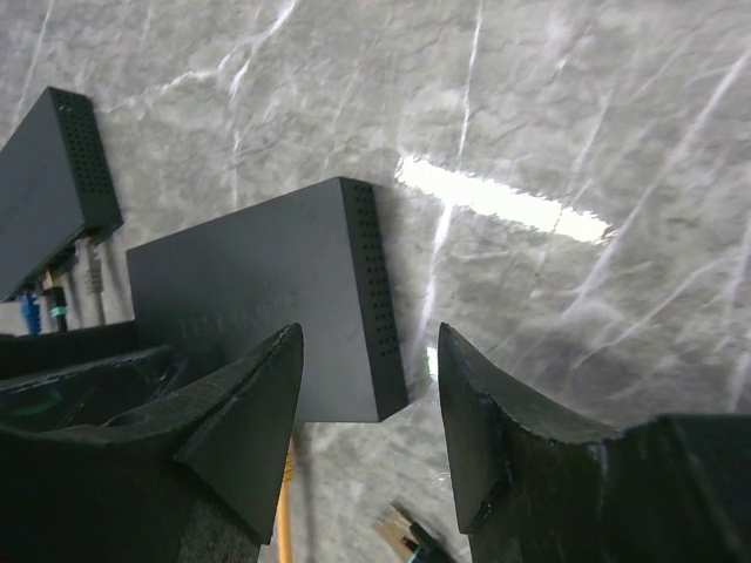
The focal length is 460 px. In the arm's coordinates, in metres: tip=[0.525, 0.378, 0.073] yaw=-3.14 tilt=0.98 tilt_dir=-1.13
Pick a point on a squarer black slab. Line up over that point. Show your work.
Squarer black slab: pixel (298, 257)
Spot straight below the gripper: (438, 321)
Error right in the picture ≈ -0.054 m
Error up in the picture ≈ 0.026 m
Picture right, in the arm's axes = (cos(yaw), sin(yaw)) = (cos(-3.14), sin(-3.14)) = (-1.000, -0.002)
Picture up, in the arm's axes = (-sin(yaw), cos(yaw)) = (0.002, -1.000)
Move = error right × picture right + error up × picture up = -0.054 × (-1.000, -0.002) + 0.026 × (0.002, -1.000) = (0.054, -0.026) m
New position = tip + move = (0.525, 0.378) + (0.054, -0.026) = (0.579, 0.352) m
Distance to move = √(0.054² + (-0.026)²) = 0.060 m
Already lined up (within 0.02 m)? 0.060 ≥ 0.02, so no
